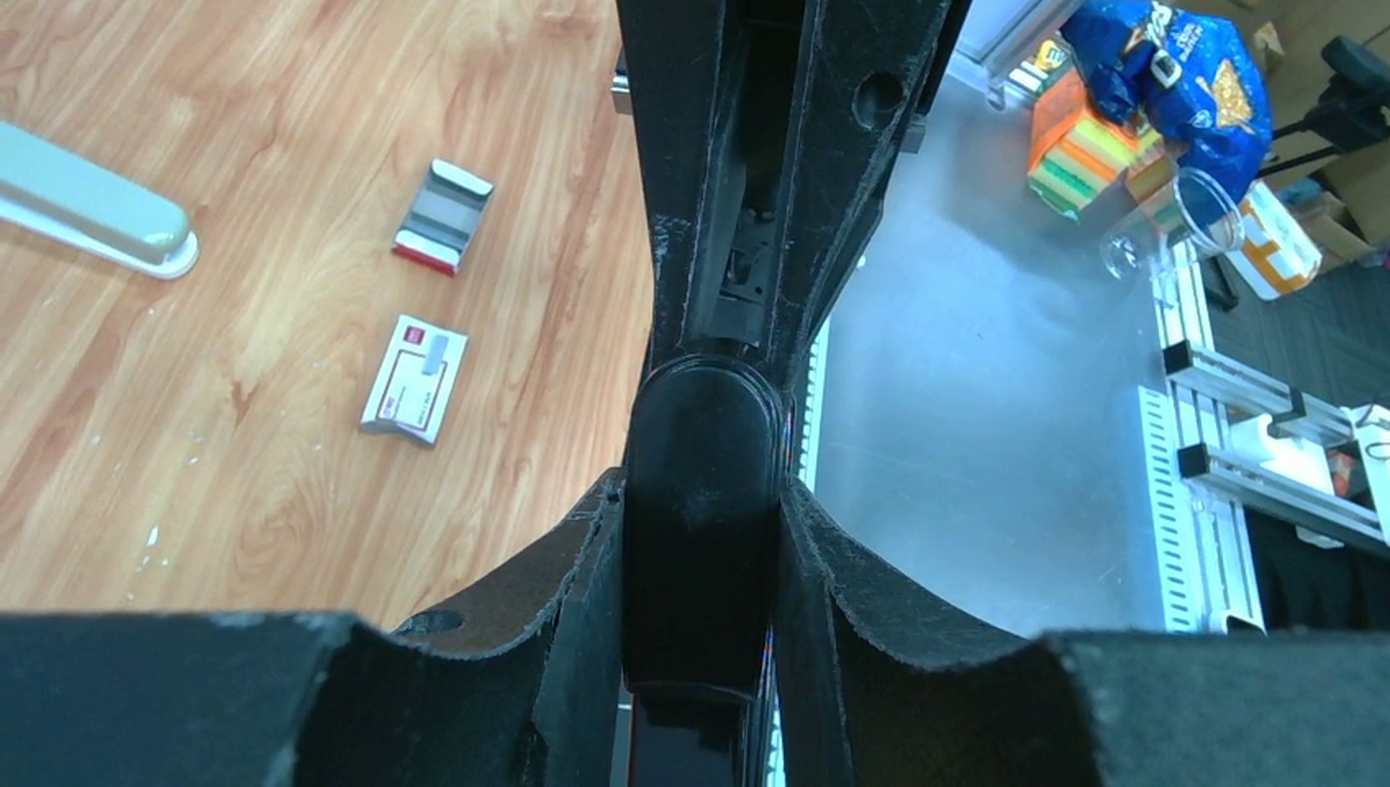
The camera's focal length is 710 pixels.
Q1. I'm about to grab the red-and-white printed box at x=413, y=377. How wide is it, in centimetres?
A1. I'd say 3.9 centimetres.

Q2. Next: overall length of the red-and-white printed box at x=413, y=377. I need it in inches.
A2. 2.5 inches or so.

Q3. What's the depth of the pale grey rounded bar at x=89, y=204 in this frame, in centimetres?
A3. The pale grey rounded bar at x=89, y=204 sits about 32.6 centimetres away.

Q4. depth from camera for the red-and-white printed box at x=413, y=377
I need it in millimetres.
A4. Maybe 388 millimetres.

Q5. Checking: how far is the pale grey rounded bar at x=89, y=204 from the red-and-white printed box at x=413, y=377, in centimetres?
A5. Estimated: 16.1 centimetres.

